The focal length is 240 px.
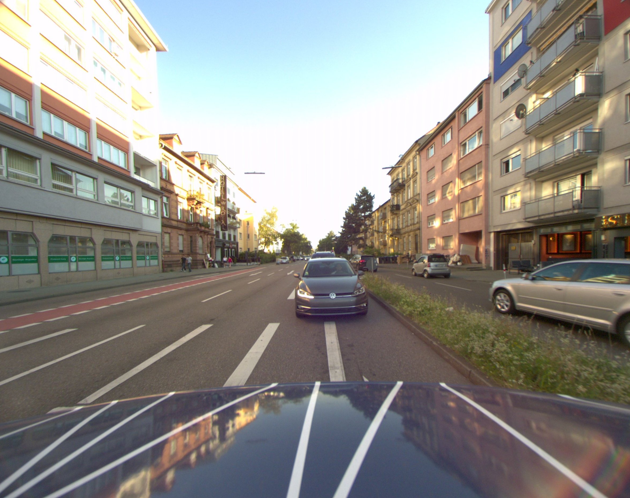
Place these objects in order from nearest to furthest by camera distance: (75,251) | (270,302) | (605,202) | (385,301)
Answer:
(385,301) < (270,302) < (605,202) < (75,251)

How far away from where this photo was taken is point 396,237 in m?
43.4

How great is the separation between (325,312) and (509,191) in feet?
64.7

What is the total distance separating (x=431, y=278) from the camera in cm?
1512

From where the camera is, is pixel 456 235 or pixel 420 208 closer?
pixel 456 235

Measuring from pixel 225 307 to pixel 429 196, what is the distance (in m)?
30.1

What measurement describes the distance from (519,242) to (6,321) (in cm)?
2829

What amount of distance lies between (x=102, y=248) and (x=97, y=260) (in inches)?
42.3

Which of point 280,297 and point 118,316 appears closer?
point 118,316

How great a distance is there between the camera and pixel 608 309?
3.76 m

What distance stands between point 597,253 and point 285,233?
51.7 m

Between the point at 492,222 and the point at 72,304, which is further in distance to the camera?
the point at 492,222

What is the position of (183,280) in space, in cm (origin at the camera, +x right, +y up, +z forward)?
(-1060, -256, 1969)

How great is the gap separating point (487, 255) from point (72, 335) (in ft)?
80.5

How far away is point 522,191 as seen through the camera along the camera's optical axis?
1665 centimetres

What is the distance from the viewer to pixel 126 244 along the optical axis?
2063cm

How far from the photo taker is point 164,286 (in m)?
15.7

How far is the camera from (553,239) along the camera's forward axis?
609 inches

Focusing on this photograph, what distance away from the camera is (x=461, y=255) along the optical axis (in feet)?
76.7

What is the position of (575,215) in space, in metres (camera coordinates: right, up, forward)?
(13.25, 1.67, 12.24)

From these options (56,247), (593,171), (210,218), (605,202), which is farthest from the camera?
(210,218)

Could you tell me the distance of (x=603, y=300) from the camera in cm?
384

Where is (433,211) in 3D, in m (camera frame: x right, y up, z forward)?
(14.52, 4.52, 29.59)
